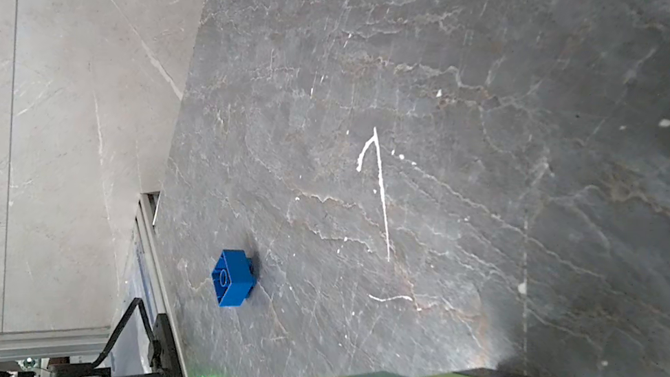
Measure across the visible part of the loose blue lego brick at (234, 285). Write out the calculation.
True size ~ 4.3 cm
Opposite edges: (227, 250), (239, 305)
Size in pixels = sqrt((239 - 227)**2 + (305 - 250)**2) = 56 px
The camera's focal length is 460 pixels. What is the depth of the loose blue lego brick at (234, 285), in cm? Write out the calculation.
Distance = focal length * true size / size in pixels = 460 * 4.3 / 56 = 35.3 cm
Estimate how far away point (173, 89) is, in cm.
63.7
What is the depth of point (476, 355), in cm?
19.5
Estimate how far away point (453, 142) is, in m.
0.209
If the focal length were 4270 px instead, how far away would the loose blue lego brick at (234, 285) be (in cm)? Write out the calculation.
Distance = focal length * true size / size in pixels = 4270 * 4.3 / 56 = 327.9 cm
